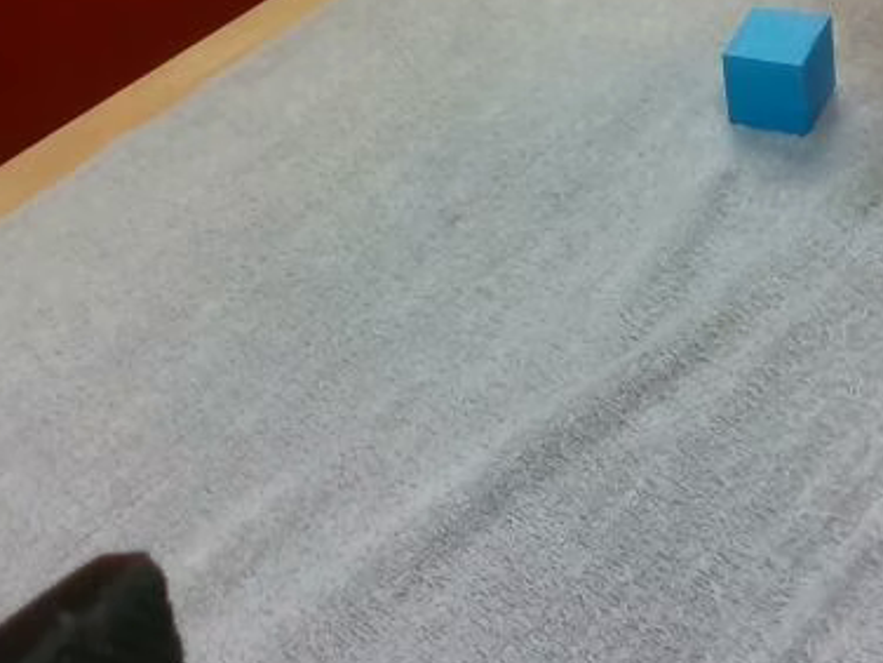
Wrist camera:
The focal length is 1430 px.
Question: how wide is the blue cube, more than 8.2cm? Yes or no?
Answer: No.

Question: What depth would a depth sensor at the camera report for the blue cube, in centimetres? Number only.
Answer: 60.9

